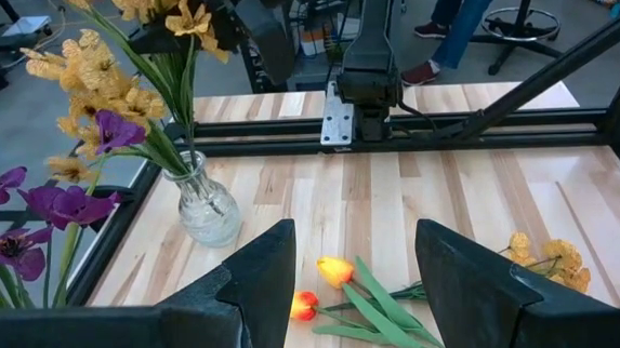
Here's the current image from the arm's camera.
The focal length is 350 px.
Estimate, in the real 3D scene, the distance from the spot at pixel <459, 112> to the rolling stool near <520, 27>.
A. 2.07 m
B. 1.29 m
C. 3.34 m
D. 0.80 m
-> A.
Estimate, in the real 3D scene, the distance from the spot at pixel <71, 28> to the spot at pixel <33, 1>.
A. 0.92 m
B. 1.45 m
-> A.
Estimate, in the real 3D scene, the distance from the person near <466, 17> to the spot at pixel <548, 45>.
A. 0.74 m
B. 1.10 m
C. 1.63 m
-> A.
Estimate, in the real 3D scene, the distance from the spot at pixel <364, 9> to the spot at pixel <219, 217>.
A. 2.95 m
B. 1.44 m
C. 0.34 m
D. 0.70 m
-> C.
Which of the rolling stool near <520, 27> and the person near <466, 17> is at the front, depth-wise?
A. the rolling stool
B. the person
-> B.
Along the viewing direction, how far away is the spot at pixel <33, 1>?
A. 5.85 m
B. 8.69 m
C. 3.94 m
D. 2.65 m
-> C.
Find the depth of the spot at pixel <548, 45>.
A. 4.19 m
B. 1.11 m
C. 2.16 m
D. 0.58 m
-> C.
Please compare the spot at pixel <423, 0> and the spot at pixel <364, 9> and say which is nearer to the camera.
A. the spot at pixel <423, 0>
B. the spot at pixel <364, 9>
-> B.
